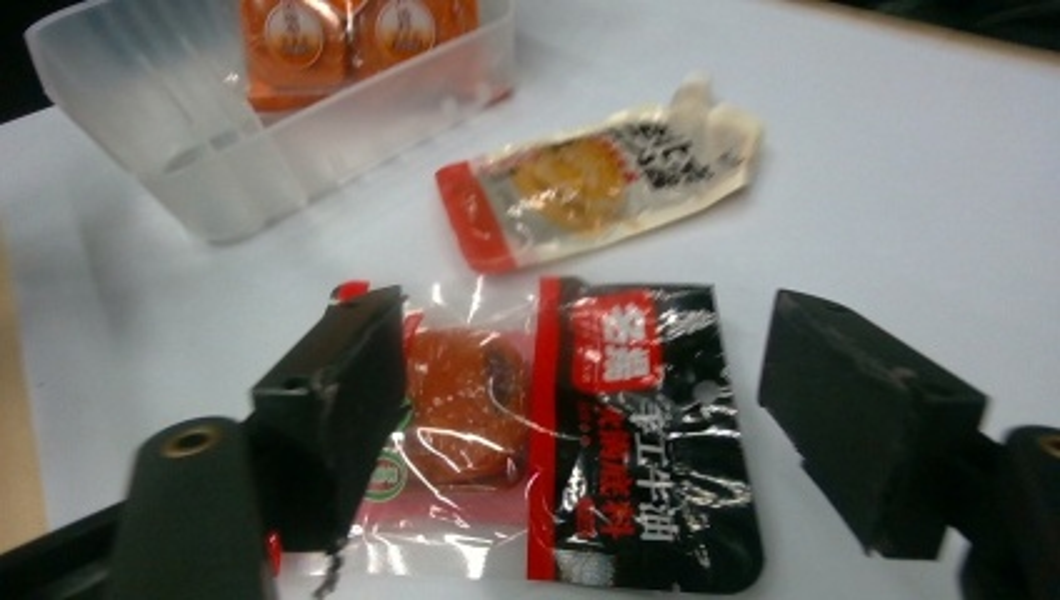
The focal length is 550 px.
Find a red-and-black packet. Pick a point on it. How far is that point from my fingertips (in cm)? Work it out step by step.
Where the fingertips would meet: at (571, 331), depth ≈ 11.2 cm
Red-and-black packet: at (641, 498), depth ≈ 16.2 cm
Forward = object depth - fingertip depth = 16.2 - 11.2 = 5.0 cm
Right of the fingertips ≈ 2.5 cm
Down from the fingertips ≈ 5.3 cm
Total distance = sqrt(forward^2 + right^2 + down^2) = sqrt(5.0^2 + 2.5^2 + 5.3^2) = 7.7 cm
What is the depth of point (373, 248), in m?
0.272
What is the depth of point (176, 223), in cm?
30.9
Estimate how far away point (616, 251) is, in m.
0.248
